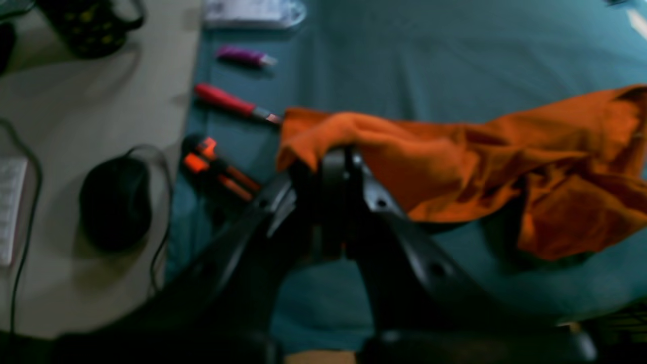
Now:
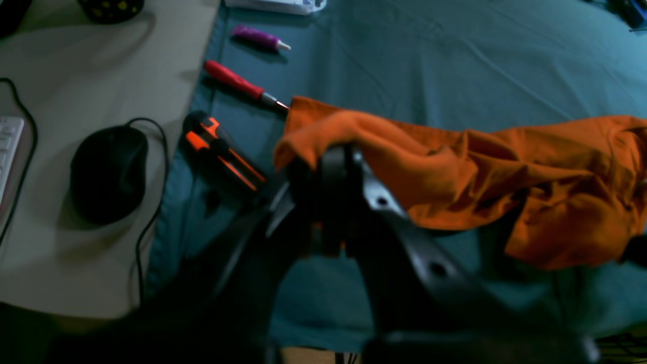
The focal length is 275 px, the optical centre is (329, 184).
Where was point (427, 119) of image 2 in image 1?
[417, 118]
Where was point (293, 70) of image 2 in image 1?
[281, 83]
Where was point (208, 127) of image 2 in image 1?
[206, 147]
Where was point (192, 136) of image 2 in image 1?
[191, 158]
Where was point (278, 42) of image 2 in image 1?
[262, 58]
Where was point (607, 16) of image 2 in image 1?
out of view
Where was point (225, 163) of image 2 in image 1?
[227, 180]
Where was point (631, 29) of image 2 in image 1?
[607, 4]
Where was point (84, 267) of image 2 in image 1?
[102, 294]
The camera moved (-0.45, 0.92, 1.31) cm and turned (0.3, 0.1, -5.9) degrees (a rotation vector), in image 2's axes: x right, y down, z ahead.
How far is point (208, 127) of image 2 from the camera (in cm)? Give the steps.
Match in image 1: (206, 147)
Lens distortion: small
Without the rotation = (206, 147) rotated by (-0.3, -0.1, 5.9) degrees = (210, 136)
Parallax in y = 136 - 127 = 9 px, too small to triangulate
Depth: about 31.2 cm
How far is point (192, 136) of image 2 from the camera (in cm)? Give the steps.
Match in image 1: (191, 158)
Lens distortion: small
Without the rotation = (191, 158) rotated by (-0.3, -0.1, 5.9) degrees = (194, 145)
Parallax in y = 145 - 136 = 9 px, too small to triangulate
Depth: about 30.4 cm
